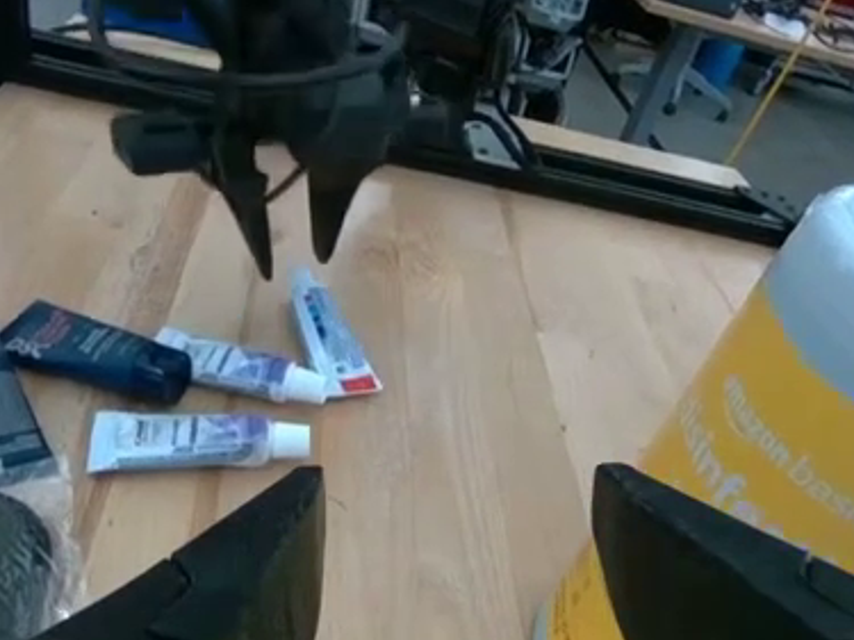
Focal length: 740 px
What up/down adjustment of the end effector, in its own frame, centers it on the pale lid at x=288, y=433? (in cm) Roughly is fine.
down 10

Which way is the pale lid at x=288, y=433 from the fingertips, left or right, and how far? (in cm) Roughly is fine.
left 6

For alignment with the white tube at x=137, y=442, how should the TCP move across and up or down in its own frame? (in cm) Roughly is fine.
left 13, then down 10

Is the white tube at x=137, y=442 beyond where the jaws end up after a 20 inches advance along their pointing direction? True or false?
False

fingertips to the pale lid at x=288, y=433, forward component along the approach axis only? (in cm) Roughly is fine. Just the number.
22

